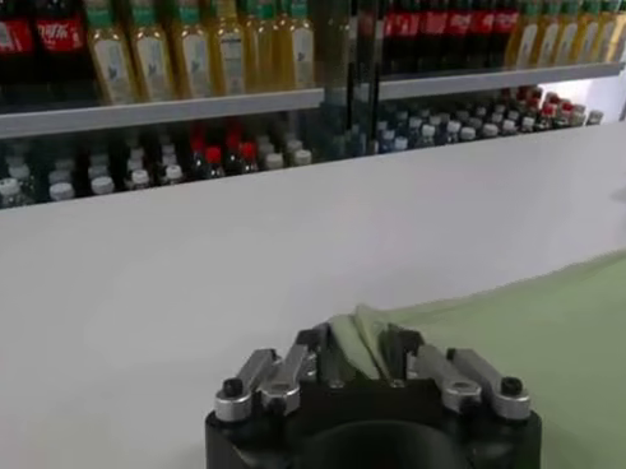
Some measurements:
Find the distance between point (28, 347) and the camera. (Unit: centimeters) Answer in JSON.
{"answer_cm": 23.4}
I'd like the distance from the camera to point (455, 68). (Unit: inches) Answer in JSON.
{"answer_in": 40.7}
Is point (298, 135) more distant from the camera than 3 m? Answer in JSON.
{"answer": false}
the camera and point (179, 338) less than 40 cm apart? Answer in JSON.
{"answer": true}
